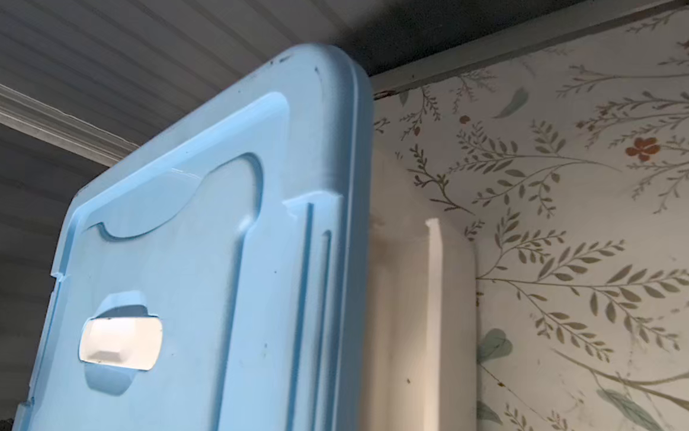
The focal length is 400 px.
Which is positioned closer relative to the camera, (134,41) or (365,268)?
(365,268)

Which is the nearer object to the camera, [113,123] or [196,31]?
[196,31]

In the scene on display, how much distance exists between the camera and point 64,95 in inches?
25.92

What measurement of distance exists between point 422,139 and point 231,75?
27.9 centimetres

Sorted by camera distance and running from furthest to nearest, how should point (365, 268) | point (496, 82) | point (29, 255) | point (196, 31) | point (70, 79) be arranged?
point (29, 255)
point (70, 79)
point (196, 31)
point (496, 82)
point (365, 268)

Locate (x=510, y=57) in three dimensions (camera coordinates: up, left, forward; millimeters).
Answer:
(117, -133, 332)

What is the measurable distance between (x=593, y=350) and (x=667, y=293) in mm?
46

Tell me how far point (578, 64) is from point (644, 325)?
0.543 feet

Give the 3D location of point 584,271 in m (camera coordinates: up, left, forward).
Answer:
(-0.032, -0.143, 0.236)

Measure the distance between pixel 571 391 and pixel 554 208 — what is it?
0.106m

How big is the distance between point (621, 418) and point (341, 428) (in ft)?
0.579

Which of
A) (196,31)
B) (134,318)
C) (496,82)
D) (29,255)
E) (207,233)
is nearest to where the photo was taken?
(207,233)

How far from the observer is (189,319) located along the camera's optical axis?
0.574 feet

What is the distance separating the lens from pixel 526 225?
10.54 inches

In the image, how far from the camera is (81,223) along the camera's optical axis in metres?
0.323

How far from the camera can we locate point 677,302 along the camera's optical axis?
8.01 inches

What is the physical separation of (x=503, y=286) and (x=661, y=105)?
5.21 inches

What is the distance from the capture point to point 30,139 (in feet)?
2.344

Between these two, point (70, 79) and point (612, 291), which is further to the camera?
point (70, 79)

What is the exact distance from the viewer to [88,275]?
283 mm

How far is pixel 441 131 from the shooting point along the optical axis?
0.338 meters

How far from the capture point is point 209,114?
20.9 cm

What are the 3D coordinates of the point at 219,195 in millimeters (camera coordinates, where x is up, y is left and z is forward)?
(8, 58, 186)
